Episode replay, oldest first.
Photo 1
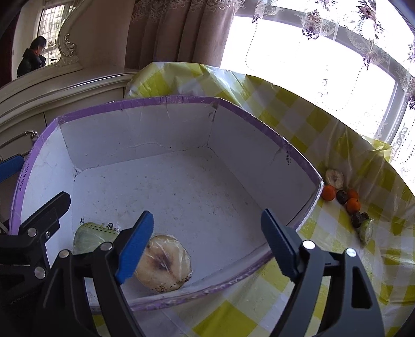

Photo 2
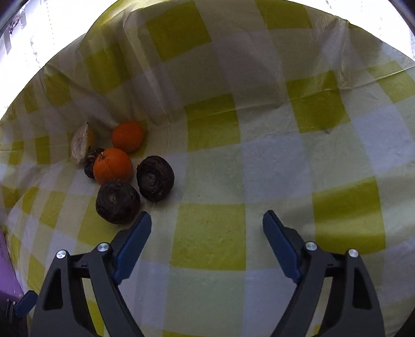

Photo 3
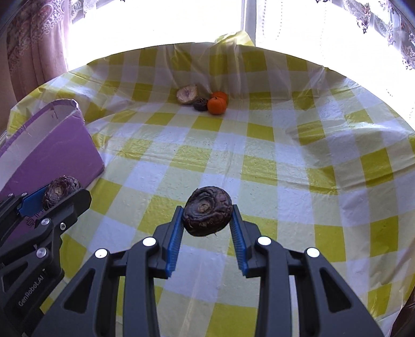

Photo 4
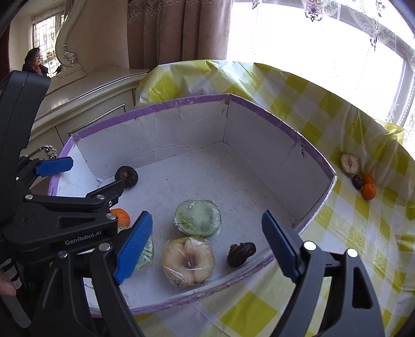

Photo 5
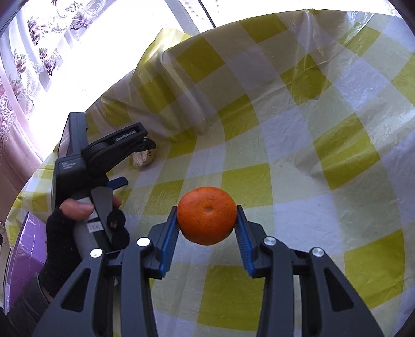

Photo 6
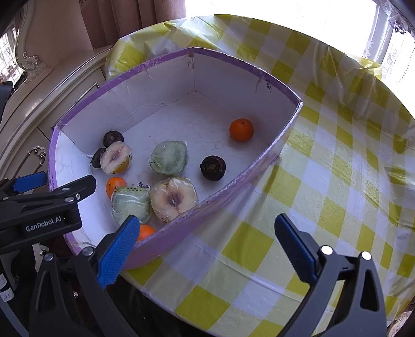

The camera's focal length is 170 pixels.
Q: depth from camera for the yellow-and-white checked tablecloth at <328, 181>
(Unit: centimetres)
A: approximately 25 cm
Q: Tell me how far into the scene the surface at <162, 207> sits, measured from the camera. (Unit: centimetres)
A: approximately 21 cm
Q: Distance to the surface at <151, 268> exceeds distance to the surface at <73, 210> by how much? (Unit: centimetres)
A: approximately 12 cm
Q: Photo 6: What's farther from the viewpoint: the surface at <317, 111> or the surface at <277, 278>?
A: the surface at <317, 111>
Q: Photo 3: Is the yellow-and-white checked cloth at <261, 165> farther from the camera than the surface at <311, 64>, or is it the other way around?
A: the surface at <311, 64>
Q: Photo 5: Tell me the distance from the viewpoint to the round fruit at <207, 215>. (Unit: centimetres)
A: approximately 10 cm
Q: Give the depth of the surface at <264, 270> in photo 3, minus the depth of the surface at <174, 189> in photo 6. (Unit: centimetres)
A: -15 cm
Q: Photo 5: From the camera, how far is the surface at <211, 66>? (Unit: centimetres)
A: approximately 21 cm
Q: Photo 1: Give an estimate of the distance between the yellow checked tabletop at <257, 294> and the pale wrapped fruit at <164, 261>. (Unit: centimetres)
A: approximately 13 cm
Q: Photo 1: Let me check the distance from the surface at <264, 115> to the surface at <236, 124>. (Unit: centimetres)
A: approximately 20 cm
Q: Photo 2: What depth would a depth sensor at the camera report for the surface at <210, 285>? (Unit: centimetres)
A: approximately 10 cm
